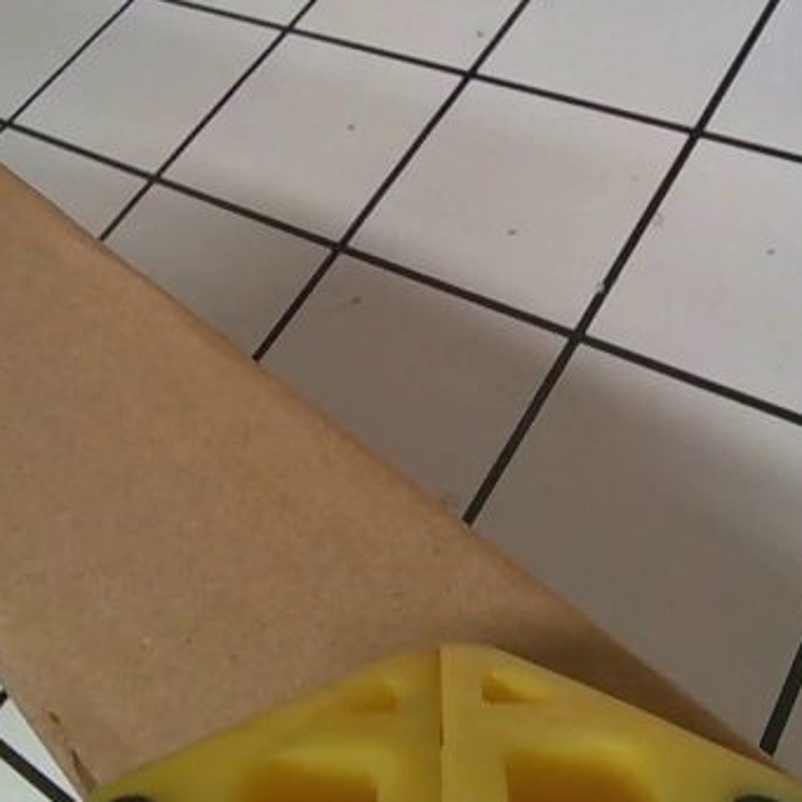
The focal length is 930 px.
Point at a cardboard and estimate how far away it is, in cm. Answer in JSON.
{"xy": [168, 551], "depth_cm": 11.9}
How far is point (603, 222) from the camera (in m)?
0.334
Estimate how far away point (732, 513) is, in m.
0.267
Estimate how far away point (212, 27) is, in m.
0.447
